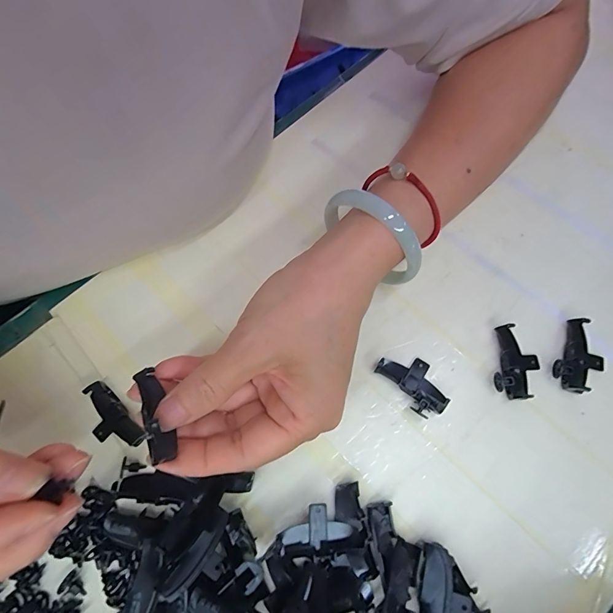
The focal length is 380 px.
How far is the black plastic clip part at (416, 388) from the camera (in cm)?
21.2
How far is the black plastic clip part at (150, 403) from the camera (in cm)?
17.1
